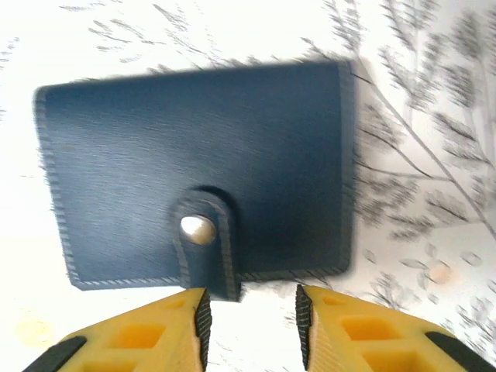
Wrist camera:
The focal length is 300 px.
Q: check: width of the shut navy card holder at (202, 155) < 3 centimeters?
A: No
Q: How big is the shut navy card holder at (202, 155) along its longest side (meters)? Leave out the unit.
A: 0.107
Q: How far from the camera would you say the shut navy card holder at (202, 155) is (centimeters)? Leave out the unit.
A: 10.0
